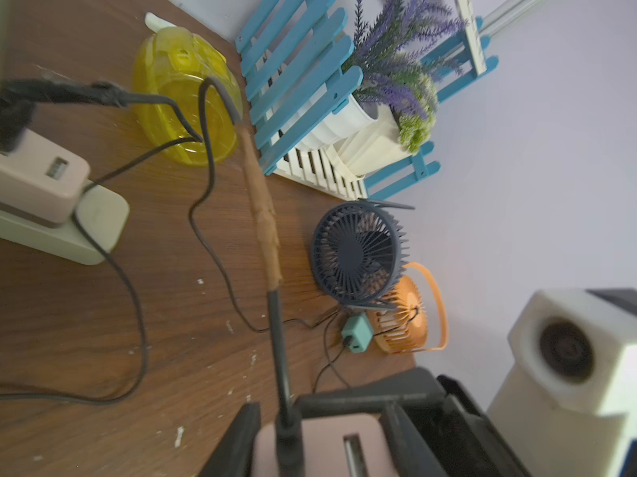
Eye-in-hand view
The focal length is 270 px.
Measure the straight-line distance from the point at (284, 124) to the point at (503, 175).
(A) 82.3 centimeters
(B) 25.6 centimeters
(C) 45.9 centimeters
C
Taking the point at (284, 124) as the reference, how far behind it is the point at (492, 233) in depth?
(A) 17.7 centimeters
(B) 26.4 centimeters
A
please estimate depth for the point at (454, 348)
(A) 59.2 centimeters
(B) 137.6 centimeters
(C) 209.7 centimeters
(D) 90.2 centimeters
A
